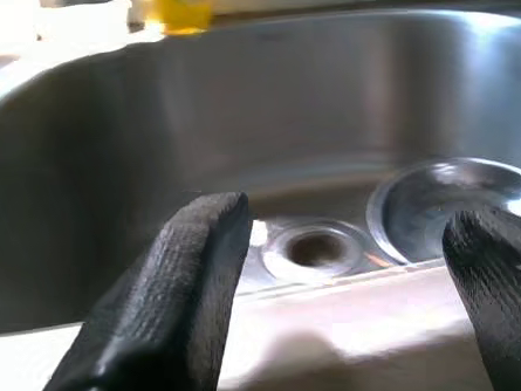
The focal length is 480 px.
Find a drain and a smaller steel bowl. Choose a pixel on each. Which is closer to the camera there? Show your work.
Drain: at (315, 252), depth ≈ 49.2 cm
Smaller steel bowl: at (411, 207), depth ≈ 43.7 cm
Compare the depths: 43.7 < 49.2
Closer: smaller steel bowl
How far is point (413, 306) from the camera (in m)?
0.107
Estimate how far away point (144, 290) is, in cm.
6.4
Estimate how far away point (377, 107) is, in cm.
55.2
